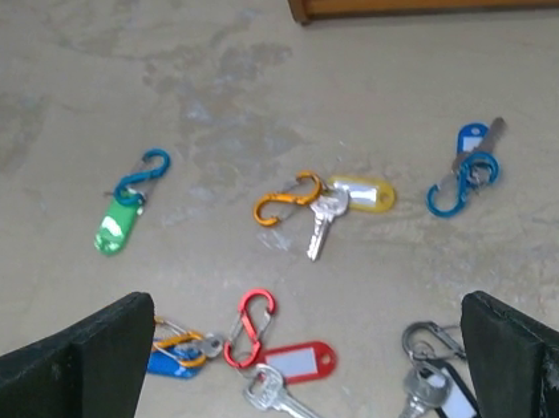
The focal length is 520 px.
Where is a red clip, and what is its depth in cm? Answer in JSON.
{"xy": [243, 321], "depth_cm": 32.7}
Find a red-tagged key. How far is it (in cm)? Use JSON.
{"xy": [303, 361], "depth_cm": 31.1}
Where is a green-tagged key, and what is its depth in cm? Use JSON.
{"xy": [129, 202], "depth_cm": 37.7}
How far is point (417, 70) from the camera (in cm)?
37.9
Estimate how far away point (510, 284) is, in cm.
30.7
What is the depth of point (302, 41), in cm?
41.2
